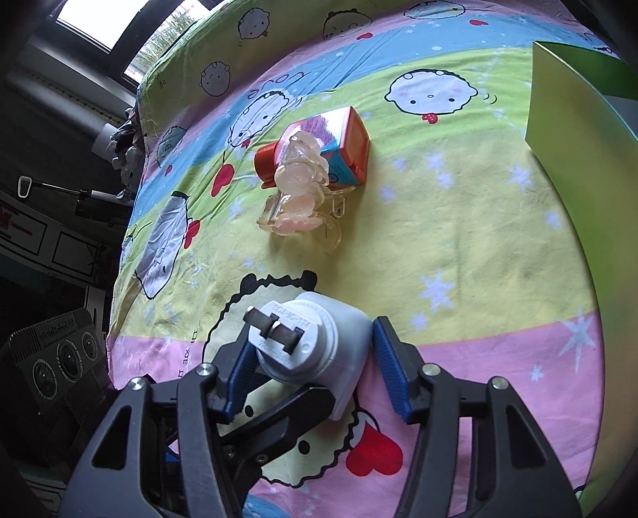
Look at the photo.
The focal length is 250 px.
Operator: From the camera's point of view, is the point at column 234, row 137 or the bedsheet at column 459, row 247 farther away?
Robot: The point at column 234, row 137.
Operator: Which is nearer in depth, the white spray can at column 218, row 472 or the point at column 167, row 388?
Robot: There isn't a white spray can in this view.
